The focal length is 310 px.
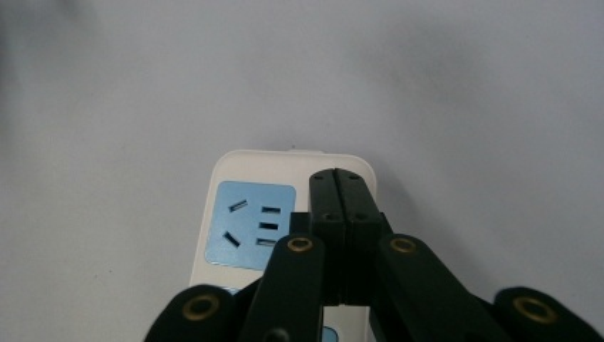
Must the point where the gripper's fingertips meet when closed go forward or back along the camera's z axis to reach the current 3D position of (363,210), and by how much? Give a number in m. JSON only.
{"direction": "back", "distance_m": 0.036}

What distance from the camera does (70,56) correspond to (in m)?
0.221

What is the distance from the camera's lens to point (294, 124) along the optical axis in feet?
0.547

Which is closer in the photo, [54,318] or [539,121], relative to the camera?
[539,121]

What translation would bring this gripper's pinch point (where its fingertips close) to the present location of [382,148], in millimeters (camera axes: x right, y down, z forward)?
(31, -17, 41)

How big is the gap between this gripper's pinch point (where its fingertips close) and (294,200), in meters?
0.017

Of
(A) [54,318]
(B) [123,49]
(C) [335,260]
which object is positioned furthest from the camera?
(B) [123,49]

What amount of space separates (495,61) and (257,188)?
0.438 feet

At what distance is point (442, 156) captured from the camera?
5.75 inches

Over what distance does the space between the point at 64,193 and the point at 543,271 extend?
0.250 meters

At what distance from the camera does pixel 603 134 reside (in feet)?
0.440

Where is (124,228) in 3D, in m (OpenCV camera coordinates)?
(-0.098, 0.032, 0.170)

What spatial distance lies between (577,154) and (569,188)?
0.016 metres

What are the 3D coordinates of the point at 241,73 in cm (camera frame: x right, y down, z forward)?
(-3.6, -5.8, 18.4)

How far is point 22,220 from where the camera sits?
0.611 feet

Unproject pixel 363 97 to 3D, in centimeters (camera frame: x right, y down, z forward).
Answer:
(3.3, -3.9, 16.3)

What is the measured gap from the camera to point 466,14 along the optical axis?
16.5 cm

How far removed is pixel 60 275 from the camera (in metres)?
0.170

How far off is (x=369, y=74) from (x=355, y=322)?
0.122 metres

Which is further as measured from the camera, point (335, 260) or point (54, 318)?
point (54, 318)

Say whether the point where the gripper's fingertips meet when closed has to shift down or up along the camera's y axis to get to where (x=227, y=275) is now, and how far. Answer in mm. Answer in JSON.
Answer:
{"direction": "down", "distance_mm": 34}

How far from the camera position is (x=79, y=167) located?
18.9 centimetres

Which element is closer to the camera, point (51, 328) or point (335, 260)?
point (335, 260)

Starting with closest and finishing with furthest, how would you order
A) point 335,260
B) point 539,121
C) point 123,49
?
point 335,260 < point 539,121 < point 123,49

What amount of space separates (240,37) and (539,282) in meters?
0.198

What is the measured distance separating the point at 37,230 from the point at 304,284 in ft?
0.658

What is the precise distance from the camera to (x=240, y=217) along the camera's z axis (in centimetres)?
12.6
